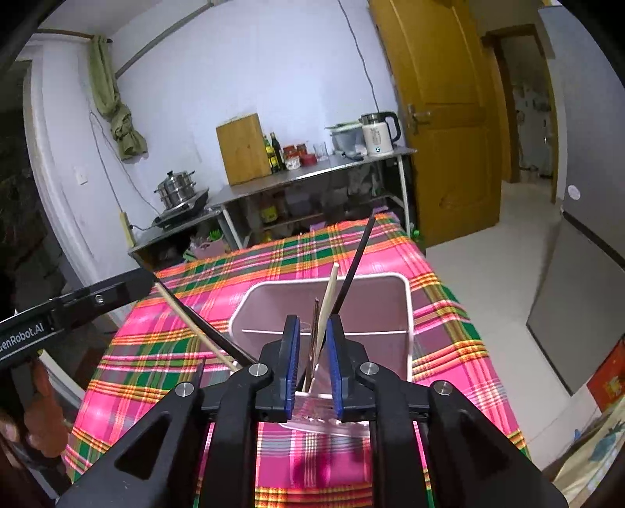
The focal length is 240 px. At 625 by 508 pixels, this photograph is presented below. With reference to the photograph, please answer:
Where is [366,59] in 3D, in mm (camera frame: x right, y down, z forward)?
(379, -1386, 1171)

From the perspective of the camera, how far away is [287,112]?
135.7 centimetres

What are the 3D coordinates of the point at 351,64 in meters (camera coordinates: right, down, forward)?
(0.274, -1.331, 1.193)

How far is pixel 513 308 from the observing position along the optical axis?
94.4 cm

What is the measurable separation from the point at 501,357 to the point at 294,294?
1.118m

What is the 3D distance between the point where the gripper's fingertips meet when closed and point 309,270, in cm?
35.1

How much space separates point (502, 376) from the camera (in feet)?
2.321

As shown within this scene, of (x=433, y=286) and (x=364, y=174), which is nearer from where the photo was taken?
(x=433, y=286)

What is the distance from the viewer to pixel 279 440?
8.42 inches

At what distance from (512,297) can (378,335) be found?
1372mm

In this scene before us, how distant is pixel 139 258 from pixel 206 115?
1.057 metres

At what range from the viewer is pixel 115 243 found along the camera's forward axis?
110.5 centimetres

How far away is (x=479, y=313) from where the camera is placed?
39.88 inches

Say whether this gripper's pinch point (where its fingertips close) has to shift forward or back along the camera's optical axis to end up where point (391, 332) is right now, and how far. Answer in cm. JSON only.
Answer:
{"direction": "forward", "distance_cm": 3.5}

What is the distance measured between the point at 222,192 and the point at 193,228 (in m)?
0.294

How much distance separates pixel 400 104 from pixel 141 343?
1564mm

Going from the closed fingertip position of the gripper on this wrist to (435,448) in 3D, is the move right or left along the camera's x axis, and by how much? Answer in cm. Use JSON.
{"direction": "right", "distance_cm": 3.6}

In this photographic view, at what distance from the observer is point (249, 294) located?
22.8 centimetres

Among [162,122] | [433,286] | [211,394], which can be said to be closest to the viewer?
[211,394]

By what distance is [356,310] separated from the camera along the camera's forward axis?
21.5cm

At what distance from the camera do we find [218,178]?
1542 mm

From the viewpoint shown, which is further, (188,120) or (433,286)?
(188,120)

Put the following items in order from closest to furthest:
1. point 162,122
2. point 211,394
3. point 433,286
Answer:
point 211,394, point 433,286, point 162,122

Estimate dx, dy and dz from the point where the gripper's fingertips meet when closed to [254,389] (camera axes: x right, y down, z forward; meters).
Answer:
(-0.019, 0.005, -0.060)

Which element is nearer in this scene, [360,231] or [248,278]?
[248,278]

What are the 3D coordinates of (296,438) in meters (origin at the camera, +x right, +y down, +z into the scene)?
(-0.016, 0.194, 0.213)

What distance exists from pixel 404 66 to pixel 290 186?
3.490ft
